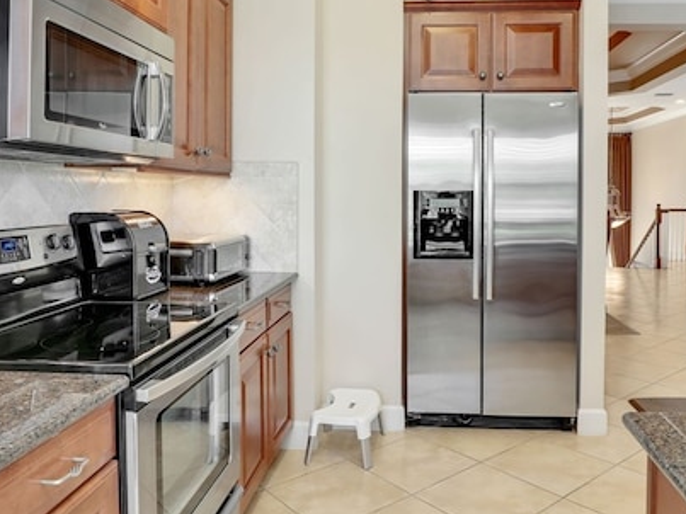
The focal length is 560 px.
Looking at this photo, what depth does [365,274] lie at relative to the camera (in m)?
3.06

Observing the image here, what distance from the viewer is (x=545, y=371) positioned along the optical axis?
9.59 feet

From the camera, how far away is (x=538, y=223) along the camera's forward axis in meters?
2.82

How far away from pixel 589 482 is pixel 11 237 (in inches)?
95.8

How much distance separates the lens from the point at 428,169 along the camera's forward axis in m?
2.91

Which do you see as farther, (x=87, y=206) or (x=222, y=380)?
(x=87, y=206)

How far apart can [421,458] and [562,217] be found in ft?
4.64

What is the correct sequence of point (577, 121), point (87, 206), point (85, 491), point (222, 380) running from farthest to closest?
point (577, 121), point (87, 206), point (222, 380), point (85, 491)

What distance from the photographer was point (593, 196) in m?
2.82

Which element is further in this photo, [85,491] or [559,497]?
[559,497]

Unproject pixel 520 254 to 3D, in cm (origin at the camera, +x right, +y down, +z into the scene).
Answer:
(94, -1, 286)

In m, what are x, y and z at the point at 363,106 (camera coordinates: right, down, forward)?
(0.12, -0.82, 2.98)

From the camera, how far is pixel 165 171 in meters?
2.45

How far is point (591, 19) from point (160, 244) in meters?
2.39

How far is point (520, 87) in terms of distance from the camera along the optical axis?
9.47 ft

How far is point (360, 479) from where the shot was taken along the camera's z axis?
8.55ft

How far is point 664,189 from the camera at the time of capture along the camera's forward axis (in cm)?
994

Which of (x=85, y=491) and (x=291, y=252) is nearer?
(x=85, y=491)

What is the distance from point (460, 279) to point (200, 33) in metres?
1.72

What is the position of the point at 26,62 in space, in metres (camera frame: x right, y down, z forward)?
(-0.69, -0.44, 1.32)

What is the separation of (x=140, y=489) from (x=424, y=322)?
1.87 m

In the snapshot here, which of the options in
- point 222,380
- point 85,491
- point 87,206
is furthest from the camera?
point 87,206

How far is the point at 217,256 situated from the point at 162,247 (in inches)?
14.2
